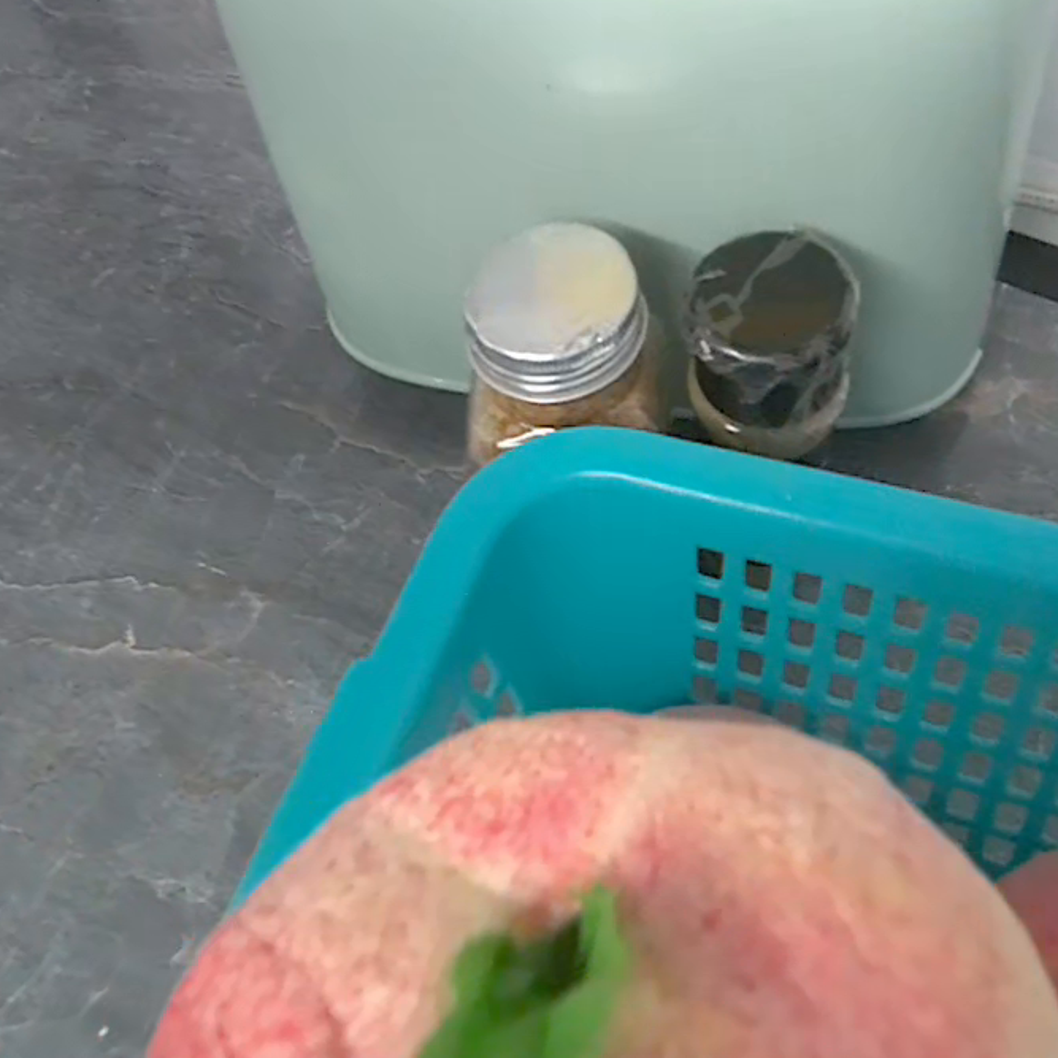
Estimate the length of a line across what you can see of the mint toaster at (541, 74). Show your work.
Real span ~ 21.3 cm
Opposite edges: (223, 21), (1024, 155)
Span in pixels = sqrt((1024 - 223)**2 + (155 - 21)**2) = 812 px
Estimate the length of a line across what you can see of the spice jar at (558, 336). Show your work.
Real span ~ 4.1 cm
Opposite edges: (468, 350), (647, 323)
Span in pixels = sqrt((647 - 468)**2 + (350 - 323)**2) = 181 px
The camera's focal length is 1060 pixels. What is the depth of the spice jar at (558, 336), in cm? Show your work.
Depth = focal length * real span / span in pixels = 1060 * 4.1 / 181 = 24.0 cm
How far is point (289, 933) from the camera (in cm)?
8.4
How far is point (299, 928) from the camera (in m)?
0.084
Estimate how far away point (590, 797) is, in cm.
9.3
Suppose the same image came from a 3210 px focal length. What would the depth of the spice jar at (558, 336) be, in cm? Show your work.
Depth = focal length * real span / span in pixels = 3210 * 4.1 / 181 = 72.7 cm
